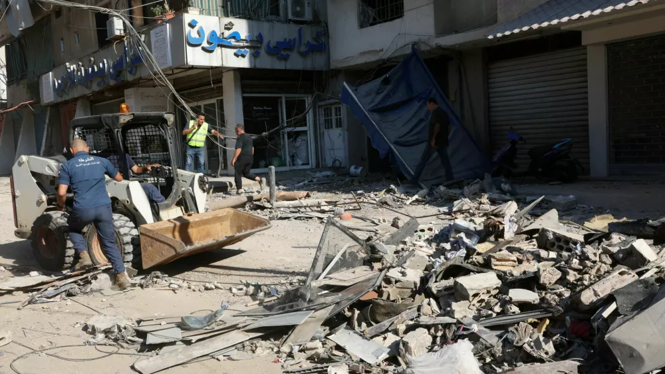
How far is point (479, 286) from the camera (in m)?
4.867
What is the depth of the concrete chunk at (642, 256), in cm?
505.5
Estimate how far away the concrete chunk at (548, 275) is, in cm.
491.8
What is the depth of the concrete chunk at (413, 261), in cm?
586.3
